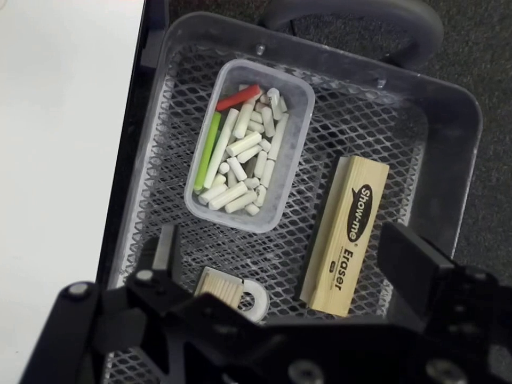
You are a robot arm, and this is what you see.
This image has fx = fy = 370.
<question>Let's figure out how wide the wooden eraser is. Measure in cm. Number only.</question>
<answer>4.9</answer>
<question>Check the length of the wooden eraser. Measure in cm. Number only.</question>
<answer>15.1</answer>
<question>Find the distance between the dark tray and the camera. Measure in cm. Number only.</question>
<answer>35.0</answer>
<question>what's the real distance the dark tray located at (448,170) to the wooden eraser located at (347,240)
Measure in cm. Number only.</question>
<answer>11.9</answer>
